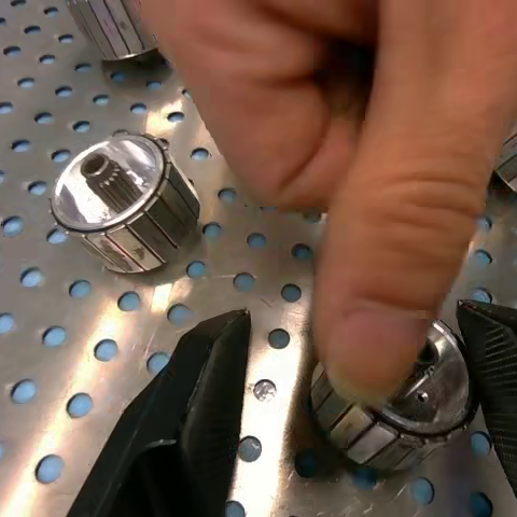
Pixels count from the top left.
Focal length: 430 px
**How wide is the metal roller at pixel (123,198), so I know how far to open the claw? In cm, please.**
3.9 cm

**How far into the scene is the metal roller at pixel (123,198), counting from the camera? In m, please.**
0.117 m

